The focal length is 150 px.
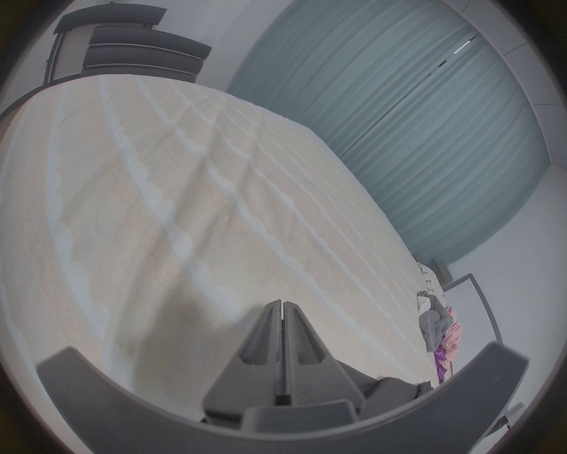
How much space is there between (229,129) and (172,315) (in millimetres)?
290

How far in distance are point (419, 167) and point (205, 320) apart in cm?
172.1

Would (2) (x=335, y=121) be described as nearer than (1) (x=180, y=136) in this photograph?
No

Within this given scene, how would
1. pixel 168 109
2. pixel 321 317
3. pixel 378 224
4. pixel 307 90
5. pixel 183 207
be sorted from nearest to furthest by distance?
pixel 183 207 < pixel 321 317 < pixel 168 109 < pixel 378 224 < pixel 307 90

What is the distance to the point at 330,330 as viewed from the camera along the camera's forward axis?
0.142m

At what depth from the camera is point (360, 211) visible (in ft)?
1.650

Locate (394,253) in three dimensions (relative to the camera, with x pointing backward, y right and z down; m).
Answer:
(-0.540, 0.457, 0.109)

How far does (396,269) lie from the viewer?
437 mm

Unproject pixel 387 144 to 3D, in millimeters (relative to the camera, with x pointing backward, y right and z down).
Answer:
(-1102, 937, -742)

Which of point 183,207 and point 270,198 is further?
point 270,198

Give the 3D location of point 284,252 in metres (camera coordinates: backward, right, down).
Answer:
(-0.164, 0.001, 0.027)

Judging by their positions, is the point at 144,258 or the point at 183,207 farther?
the point at 183,207

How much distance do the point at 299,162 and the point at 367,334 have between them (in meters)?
0.378

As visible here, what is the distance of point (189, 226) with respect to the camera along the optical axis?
10.9cm

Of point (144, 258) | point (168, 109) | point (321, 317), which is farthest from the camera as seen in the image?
point (168, 109)

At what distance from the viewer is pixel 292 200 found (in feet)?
0.771

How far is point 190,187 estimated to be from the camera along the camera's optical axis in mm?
126

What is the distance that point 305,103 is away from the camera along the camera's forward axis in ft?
4.120

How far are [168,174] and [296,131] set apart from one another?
686mm

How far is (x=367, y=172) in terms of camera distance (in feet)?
4.199

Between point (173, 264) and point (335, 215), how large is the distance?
0.302 m

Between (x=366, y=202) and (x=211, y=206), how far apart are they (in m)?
0.747

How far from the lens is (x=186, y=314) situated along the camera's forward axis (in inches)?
3.11
